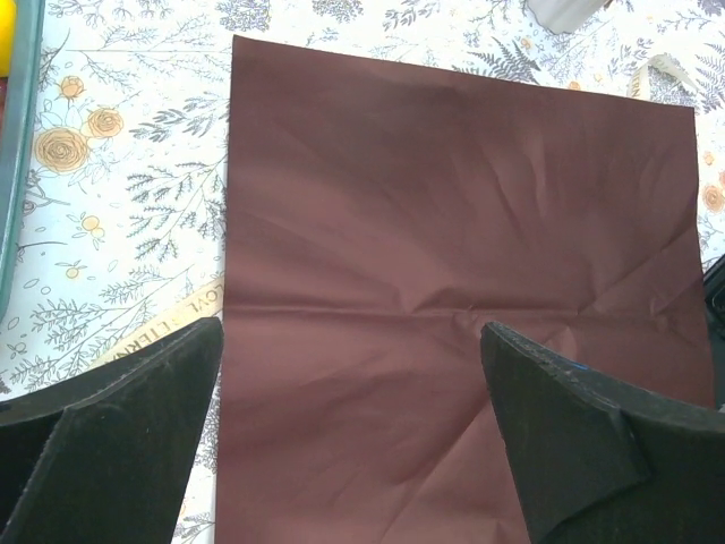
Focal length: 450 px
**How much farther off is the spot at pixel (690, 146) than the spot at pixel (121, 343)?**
About 0.217 meters.

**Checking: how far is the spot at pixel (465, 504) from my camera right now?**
About 0.408 meters.

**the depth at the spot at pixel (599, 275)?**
About 0.499 meters.

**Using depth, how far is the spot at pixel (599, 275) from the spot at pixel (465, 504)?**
About 0.290 meters.

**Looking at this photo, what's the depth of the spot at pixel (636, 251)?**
About 0.519 meters.

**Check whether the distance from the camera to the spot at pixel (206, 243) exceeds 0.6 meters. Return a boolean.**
False

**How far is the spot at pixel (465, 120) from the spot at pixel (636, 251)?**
About 0.257 meters.

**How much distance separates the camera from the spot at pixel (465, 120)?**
About 0.477 meters.

